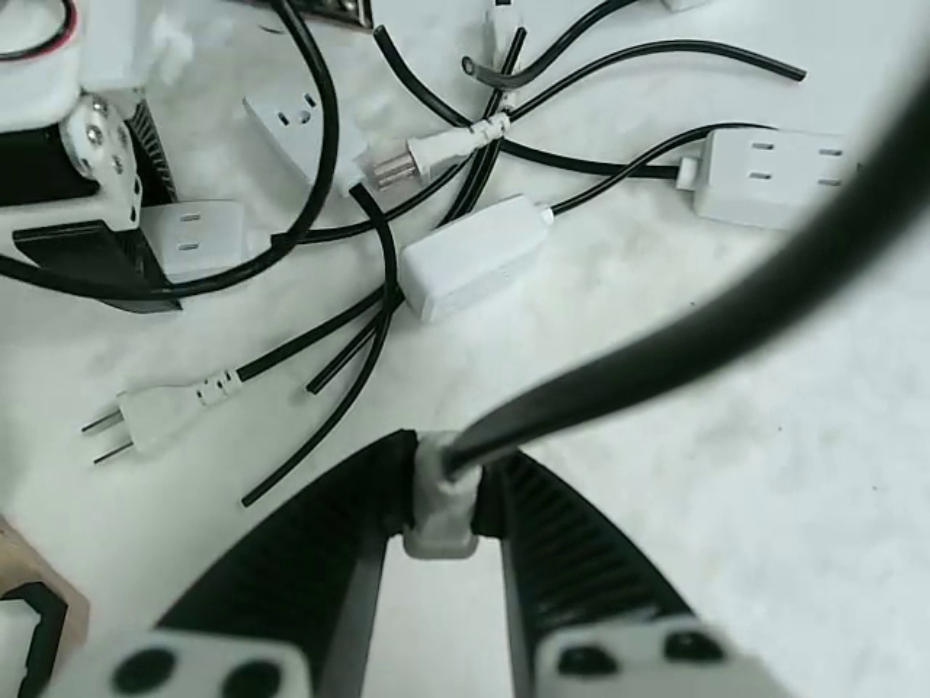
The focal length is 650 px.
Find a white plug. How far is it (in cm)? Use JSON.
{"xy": [435, 511], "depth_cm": 12.3}
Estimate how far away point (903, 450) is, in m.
0.212
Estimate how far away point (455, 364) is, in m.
0.228
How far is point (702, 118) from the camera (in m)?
0.252
